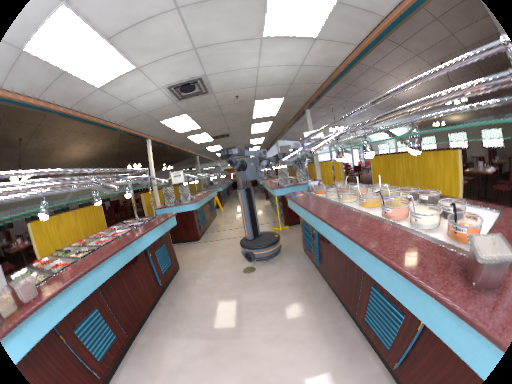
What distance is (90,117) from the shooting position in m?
1.763

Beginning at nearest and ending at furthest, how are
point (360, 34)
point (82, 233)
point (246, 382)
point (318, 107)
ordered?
point (246, 382)
point (360, 34)
point (82, 233)
point (318, 107)

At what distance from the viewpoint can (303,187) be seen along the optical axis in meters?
3.430

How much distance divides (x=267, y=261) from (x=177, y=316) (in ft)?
4.520

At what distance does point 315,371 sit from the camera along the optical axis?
2.165 feet

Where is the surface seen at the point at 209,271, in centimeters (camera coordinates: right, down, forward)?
(-63.9, 109.3, 223.8)

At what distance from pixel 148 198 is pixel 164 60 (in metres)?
5.267

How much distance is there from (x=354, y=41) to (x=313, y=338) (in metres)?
2.963

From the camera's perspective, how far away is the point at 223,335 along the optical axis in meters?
1.107

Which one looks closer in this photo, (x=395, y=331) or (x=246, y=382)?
(x=395, y=331)

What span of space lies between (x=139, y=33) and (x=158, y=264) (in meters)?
2.394

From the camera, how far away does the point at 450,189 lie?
1.540 metres

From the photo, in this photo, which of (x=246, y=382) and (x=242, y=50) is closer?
(x=246, y=382)

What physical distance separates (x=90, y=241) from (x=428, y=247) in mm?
2638

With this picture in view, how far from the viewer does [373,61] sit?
290.6 centimetres

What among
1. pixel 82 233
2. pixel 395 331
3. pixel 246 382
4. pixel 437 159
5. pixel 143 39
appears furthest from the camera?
pixel 82 233

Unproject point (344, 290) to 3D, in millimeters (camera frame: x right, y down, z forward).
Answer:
(713, 793, 1167)

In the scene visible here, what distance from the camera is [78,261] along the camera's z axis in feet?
2.516

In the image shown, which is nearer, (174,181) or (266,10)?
(266,10)

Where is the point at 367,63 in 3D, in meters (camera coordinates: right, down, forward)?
(2.821, -3.251, 3.069)

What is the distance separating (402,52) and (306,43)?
3.167 metres

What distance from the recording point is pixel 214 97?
8.941ft

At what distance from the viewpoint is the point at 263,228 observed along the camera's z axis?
3774 millimetres
